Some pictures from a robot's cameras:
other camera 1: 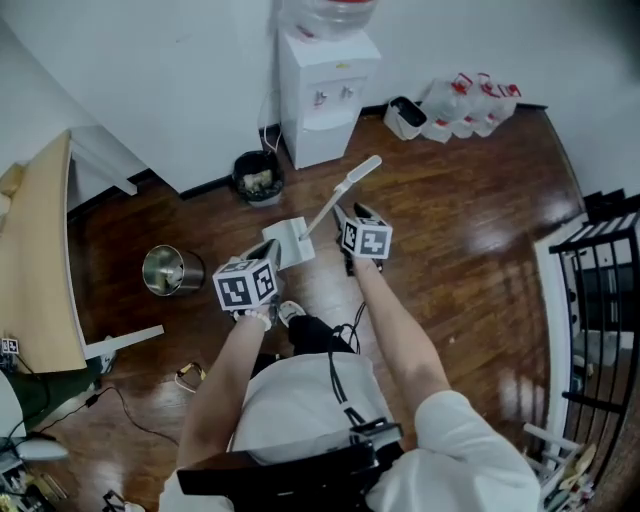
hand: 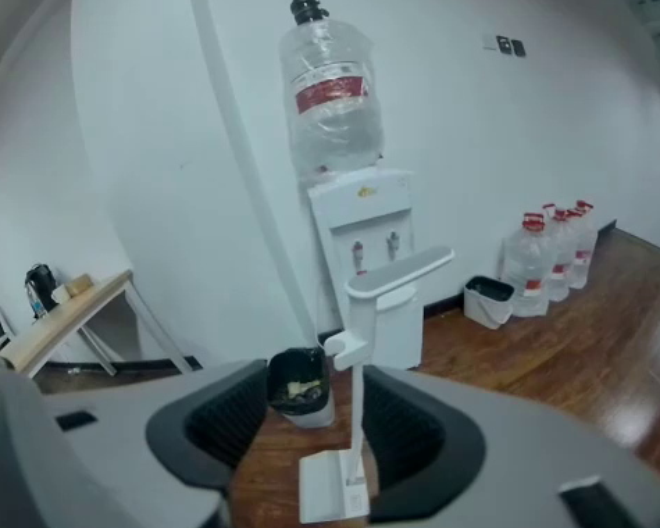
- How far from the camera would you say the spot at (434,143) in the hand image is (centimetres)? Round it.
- 75 cm
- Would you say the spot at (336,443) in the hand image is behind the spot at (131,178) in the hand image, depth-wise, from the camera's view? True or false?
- true
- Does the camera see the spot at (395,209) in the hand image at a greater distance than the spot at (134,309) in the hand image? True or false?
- false
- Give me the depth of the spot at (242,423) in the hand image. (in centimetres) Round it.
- 8 cm
